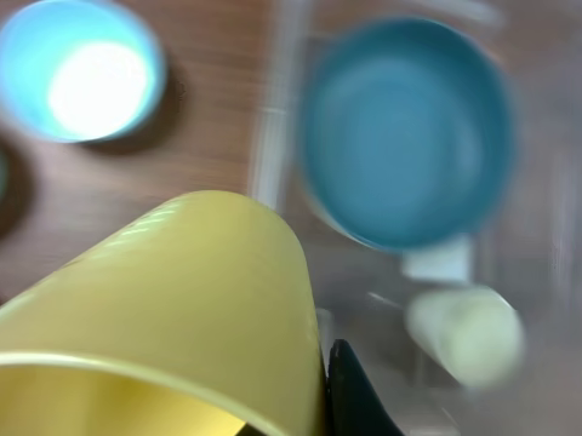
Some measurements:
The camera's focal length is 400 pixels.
Prompt: Where along the depth axis is the spot at pixel [406, 120], counting from the camera?
Response: 14.9 in

Prompt: Straight-line distance, the spot at pixel [414, 70] to the spot at pixel [434, 145]?
Response: 3.0 in

Prompt: Taking 35 in as the threshold, is the spot at pixel [526, 379] beyond it from the camera?
Response: No

Prompt: Depth of the spot at pixel [448, 234] from the viewer?
Response: 14.4 in

Prompt: please estimate depth for the spot at pixel [26, 114]
Response: 13.1 in

Prompt: More than 10 in between the camera and the spot at pixel [183, 56]?
Response: Yes

